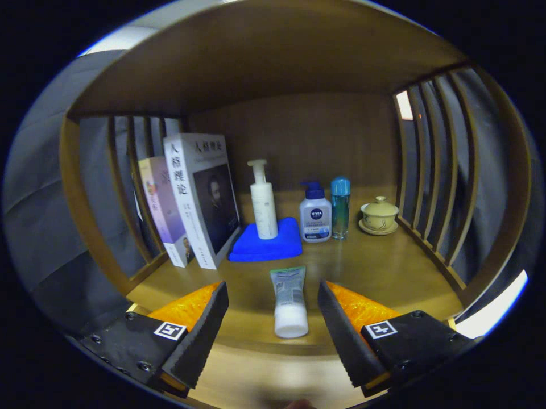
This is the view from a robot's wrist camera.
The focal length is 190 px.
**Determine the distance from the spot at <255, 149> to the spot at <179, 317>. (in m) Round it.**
about 0.41 m

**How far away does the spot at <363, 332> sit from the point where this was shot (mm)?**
about 61 mm

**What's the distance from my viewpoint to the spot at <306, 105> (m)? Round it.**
about 0.37 m

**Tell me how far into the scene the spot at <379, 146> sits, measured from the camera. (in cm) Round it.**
about 36 cm

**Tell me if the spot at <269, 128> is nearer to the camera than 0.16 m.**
no

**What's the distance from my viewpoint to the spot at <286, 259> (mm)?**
about 321 mm

